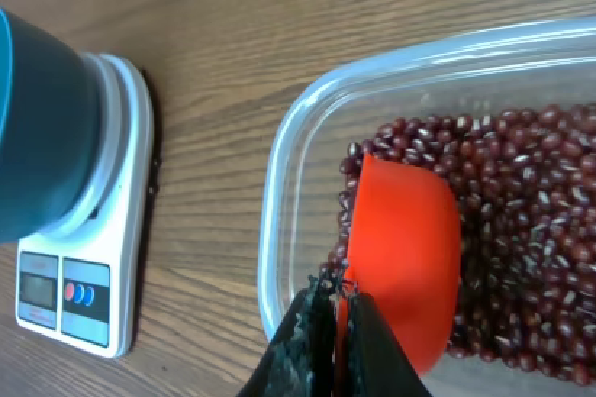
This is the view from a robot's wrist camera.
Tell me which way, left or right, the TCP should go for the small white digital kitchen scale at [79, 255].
Left.
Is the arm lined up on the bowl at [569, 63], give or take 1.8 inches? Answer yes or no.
No.
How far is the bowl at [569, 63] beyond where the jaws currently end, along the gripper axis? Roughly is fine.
Around 2 inches.
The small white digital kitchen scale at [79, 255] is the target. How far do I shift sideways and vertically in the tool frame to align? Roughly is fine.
Left 8 inches; down 6 inches.
